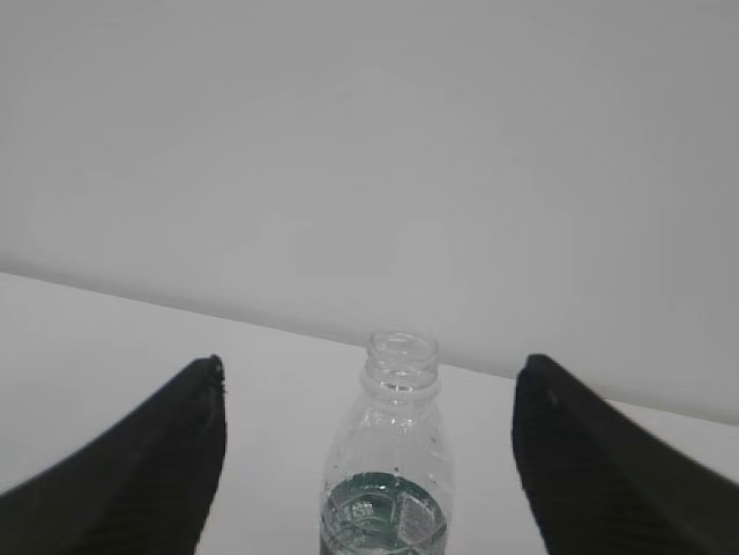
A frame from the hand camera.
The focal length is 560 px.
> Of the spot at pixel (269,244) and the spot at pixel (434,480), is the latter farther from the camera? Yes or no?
No
